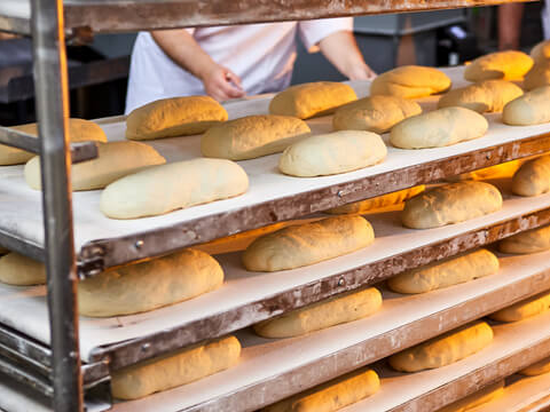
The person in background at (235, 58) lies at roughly 3.70 m from the camera.
